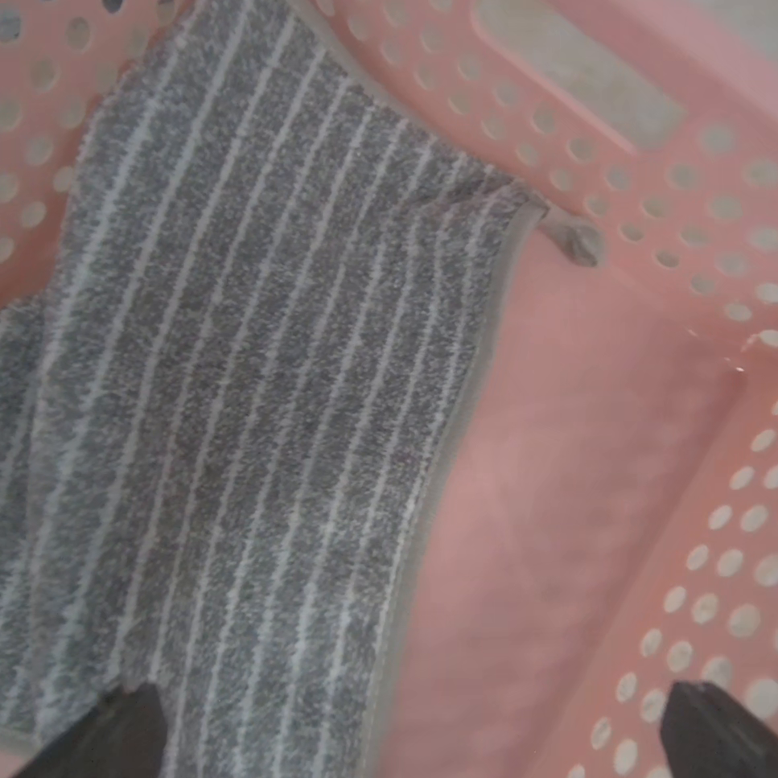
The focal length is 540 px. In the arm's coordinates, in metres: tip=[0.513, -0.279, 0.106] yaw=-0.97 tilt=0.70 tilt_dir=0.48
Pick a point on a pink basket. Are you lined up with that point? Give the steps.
Pink basket: at (570, 426)
Going straight down, the gripper lands at: (364, 603)
Gap right in the image ≈ 0.071 m
Gap up in the image ≈ 0.053 m
Image right, in the arm's axes = (cos(yaw), sin(yaw)) = (cos(-0.97), sin(-0.97)) = (0.565, -0.825)
Image up, in the arm's axes = (-sin(yaw), cos(yaw)) = (0.825, 0.565)
Move = gap right · image right + gap up · image up = 0.071 · (0.565, -0.825) + 0.053 · (0.825, 0.565) = (0.084, -0.029) m
New position = tip + move = (0.513, -0.279) + (0.084, -0.029) = (0.597, -0.308) m
Distance to move = √(0.084² + (-0.029)²) = 0.089 m
Lined up (within 0.02 m)? 0.089 ≥ 0.02, so no
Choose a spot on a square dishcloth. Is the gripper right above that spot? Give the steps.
Square dishcloth: at (208, 381)
Going straight down, the gripper lands at: (364, 603)
Gap right in the image ≈ -0.051 m
Gap up in the image ≈ 0.064 m
Image right, in the arm's axes = (cos(yaw), sin(yaw)) = (cos(-0.97), sin(-0.97)) = (0.565, -0.825)
Image up, in the arm's axes = (-sin(yaw), cos(yaw)) = (0.825, 0.565)
Move = gap right · image right + gap up · image up = -0.051 · (0.565, -0.825) + 0.064 · (0.825, 0.565) = (0.024, 0.078) m
New position = tip + move = (0.513, -0.279) + (0.024, 0.078) = (0.537, -0.201) m
Distance to move = √(0.024² + 0.078²) = 0.082 m
Lined up (within 0.02 m)? 0.082 ≥ 0.02, so no
